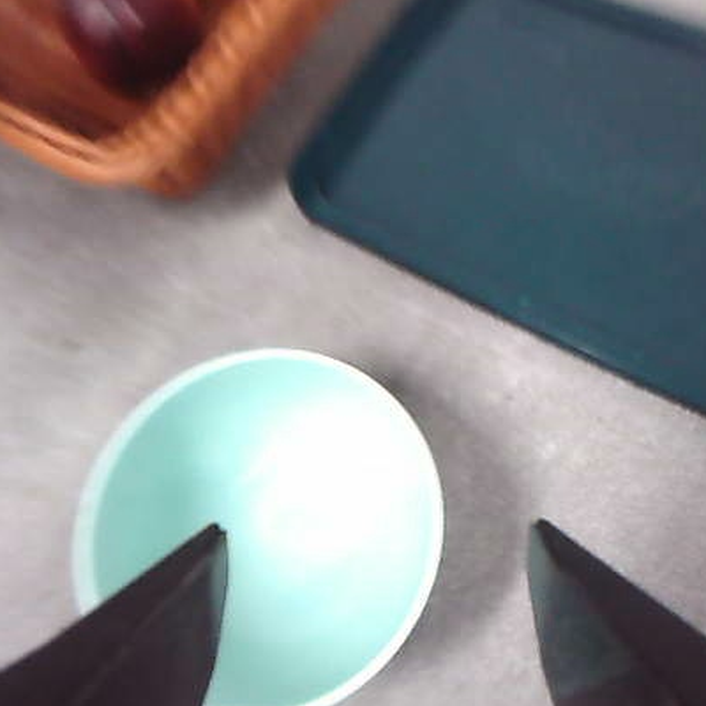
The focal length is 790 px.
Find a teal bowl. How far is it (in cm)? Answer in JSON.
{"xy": [262, 526], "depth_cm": 30.8}
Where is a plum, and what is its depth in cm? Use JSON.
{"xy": [127, 16], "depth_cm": 35.4}
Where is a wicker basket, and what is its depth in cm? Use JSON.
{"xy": [189, 127], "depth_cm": 32.1}
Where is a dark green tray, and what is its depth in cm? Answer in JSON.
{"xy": [627, 200], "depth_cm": 33.2}
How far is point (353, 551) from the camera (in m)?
0.300
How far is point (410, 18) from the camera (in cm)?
39.2
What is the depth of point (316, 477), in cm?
31.5
